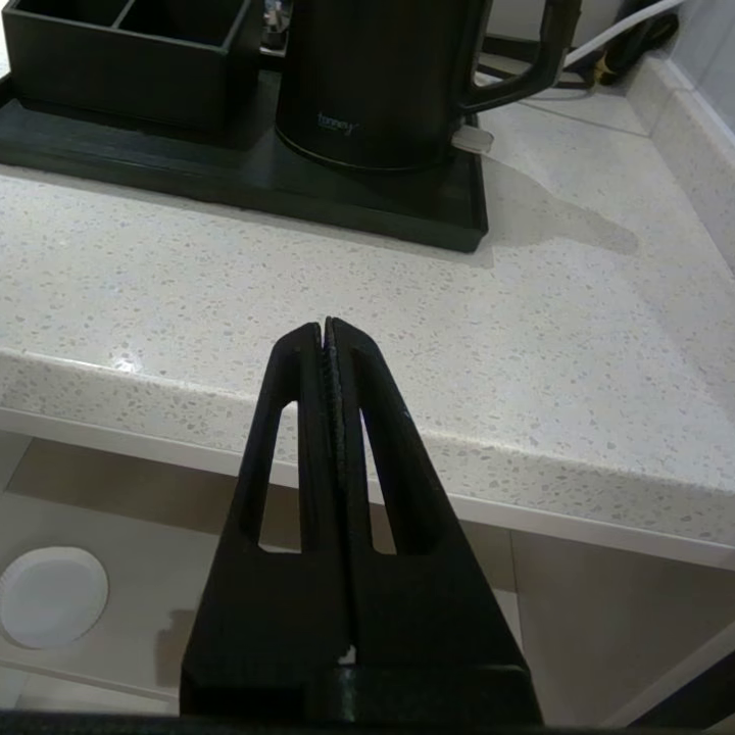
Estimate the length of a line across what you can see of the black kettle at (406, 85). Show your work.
Real size ≈ 18.0 cm
Edge pixels: (281, 85), (550, 85)
Apparent size = 550 - 281 = 269 px
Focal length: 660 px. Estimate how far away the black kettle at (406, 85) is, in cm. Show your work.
Distance from the camera = focal length * real size / apparent size = 660 * 18.0 / 269 = 44.2 cm
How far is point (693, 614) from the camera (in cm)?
40.0
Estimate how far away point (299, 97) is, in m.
0.445
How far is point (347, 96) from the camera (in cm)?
42.3
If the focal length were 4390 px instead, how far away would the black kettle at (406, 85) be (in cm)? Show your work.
Distance from the camera = focal length * real size / apparent size = 4390 * 18.0 / 269 = 293.8 cm
